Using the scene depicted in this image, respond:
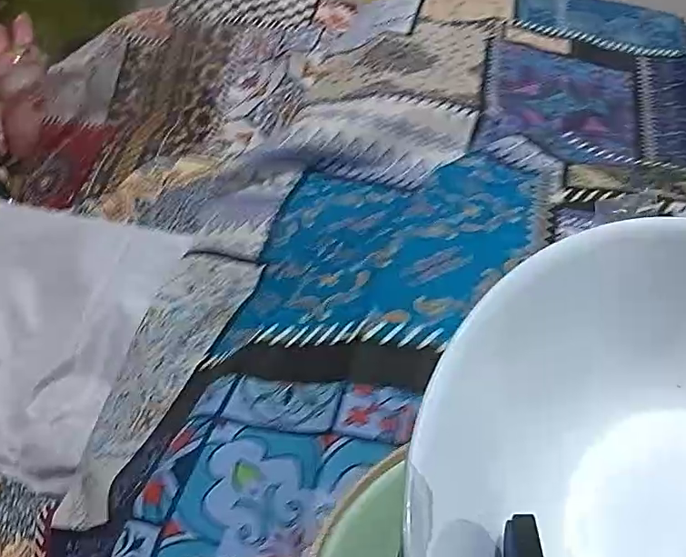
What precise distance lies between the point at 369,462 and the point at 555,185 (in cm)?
26.5

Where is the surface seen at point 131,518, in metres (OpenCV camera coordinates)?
(-0.111, 0.110, 0.246)

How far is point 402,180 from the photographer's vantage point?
53.4cm

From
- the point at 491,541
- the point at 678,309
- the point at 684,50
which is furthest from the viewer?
the point at 684,50

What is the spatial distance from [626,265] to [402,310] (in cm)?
18.7

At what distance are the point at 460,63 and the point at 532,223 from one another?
385 mm

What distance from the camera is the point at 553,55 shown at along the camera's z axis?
66.6cm

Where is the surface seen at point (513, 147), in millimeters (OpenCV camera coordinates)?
(152, -126, 495)

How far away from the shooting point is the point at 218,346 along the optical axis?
381 millimetres

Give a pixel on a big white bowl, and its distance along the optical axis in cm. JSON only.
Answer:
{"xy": [683, 462], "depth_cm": 12.5}

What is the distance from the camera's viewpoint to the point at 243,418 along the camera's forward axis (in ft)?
0.926

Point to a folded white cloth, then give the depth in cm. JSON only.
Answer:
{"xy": [2, 334], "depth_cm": 49.9}

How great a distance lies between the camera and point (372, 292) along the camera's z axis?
0.323 m

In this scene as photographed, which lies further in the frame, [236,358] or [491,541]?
[236,358]

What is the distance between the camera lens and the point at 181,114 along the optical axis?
796 millimetres

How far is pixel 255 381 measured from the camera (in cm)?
30.2

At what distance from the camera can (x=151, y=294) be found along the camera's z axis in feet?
1.616

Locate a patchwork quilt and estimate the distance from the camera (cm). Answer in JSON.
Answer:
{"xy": [383, 243], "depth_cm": 35.4}

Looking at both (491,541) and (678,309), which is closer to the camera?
(491,541)

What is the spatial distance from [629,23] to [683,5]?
34.04 inches
